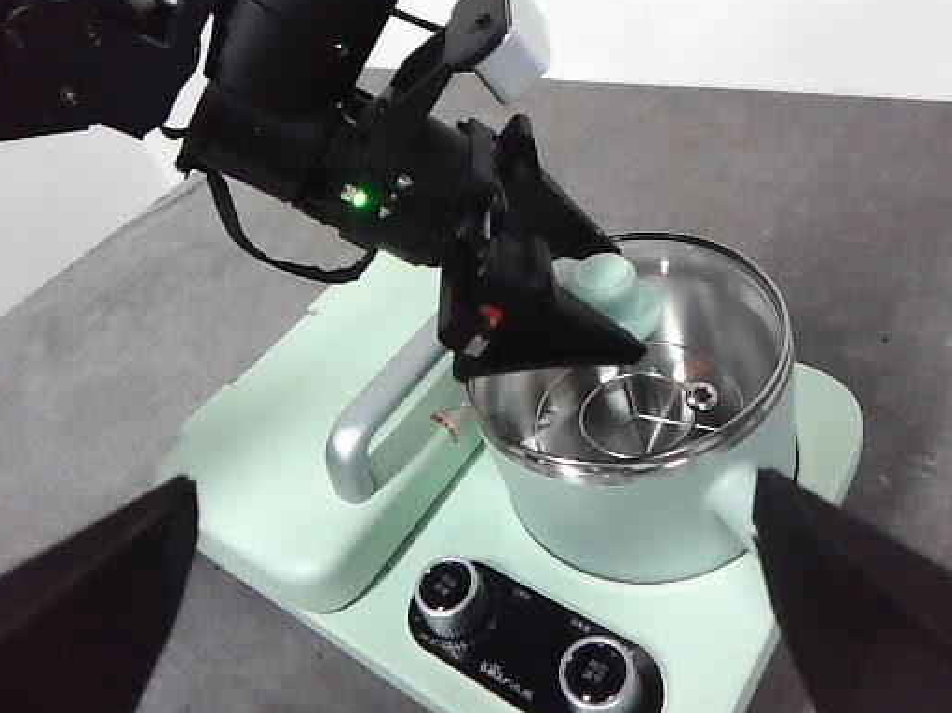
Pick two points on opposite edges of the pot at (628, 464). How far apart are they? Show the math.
Actual size ≈ 16.4 cm
Edges: (534, 535), (781, 297)
Size in pixels = sqrt((781 - 534)^2 + (535 - 297)^2) = 343 px
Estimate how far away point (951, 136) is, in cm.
67.1
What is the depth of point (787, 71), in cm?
78.1
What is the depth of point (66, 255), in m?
1.595
